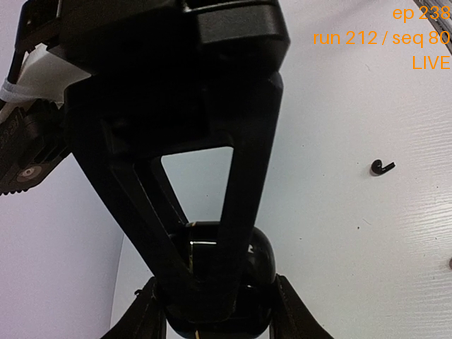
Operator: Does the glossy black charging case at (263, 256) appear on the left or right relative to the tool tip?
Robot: Right
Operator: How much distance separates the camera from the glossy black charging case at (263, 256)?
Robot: Roughly 8.7 cm
